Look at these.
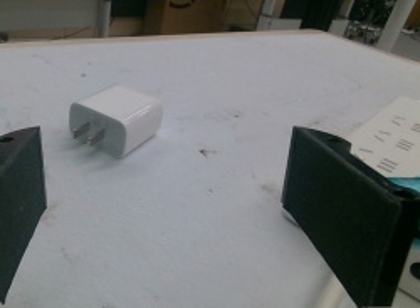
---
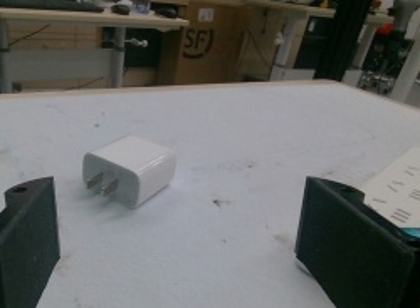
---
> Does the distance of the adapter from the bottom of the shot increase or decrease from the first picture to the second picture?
decrease
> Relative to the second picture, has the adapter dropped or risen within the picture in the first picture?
risen
